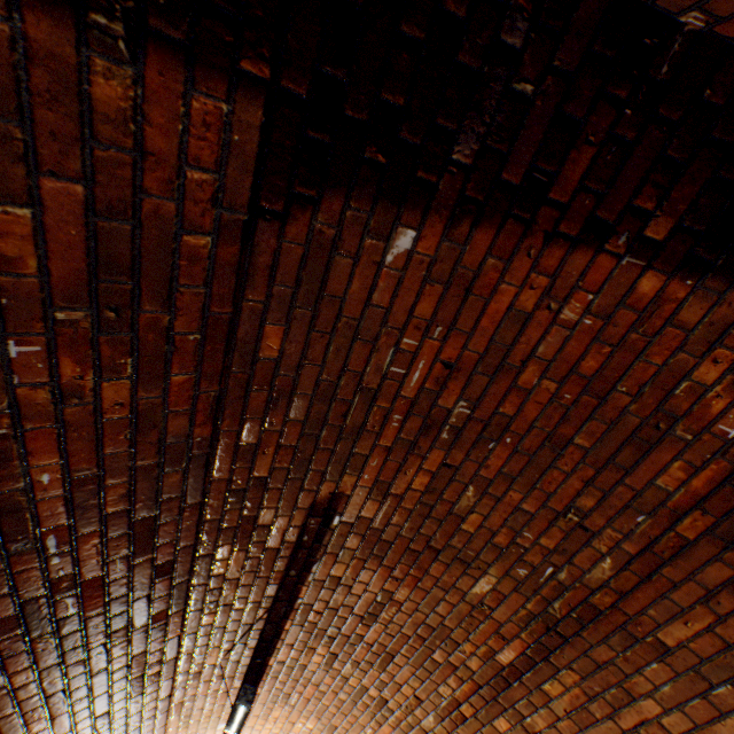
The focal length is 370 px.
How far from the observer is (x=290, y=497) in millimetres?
1984

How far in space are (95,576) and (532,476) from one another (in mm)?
2017

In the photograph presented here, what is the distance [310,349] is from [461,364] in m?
0.66

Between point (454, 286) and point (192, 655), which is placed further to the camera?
point (192, 655)

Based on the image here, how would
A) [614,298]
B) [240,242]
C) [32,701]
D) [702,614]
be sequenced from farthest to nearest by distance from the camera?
[32,701] > [702,614] > [614,298] > [240,242]

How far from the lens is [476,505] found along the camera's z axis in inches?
78.6

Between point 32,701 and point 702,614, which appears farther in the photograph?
point 32,701

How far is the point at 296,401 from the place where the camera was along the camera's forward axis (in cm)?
163

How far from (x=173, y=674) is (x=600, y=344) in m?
3.34

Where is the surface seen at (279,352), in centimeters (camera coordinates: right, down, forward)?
(-35, -6, 146)

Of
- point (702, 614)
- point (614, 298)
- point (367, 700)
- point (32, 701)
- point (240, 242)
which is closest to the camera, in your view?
point (240, 242)

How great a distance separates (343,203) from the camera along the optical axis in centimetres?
121

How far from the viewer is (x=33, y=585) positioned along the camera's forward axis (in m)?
1.39

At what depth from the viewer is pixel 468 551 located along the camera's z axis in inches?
85.0

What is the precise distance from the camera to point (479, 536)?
209 centimetres

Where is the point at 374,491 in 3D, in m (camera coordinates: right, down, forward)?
(0.04, 0.69, 2.03)

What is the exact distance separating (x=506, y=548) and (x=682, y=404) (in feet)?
3.80

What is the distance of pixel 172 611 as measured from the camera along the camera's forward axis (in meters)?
2.04

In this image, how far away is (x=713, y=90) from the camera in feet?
3.61

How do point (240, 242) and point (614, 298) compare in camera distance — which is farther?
point (614, 298)

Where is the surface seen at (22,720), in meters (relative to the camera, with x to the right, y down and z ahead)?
(-1.75, 1.80, 1.86)

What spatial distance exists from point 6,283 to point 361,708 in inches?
162

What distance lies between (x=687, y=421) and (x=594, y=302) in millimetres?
641
